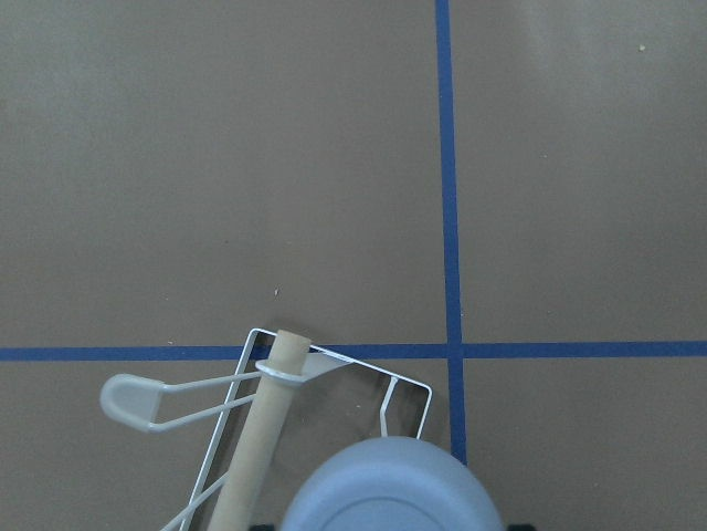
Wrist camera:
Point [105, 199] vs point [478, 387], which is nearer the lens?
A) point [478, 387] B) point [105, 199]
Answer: A) point [478, 387]
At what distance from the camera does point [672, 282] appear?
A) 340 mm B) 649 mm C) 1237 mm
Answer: A) 340 mm
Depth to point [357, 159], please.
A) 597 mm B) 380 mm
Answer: B) 380 mm
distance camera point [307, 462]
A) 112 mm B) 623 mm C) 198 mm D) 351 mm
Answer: D) 351 mm
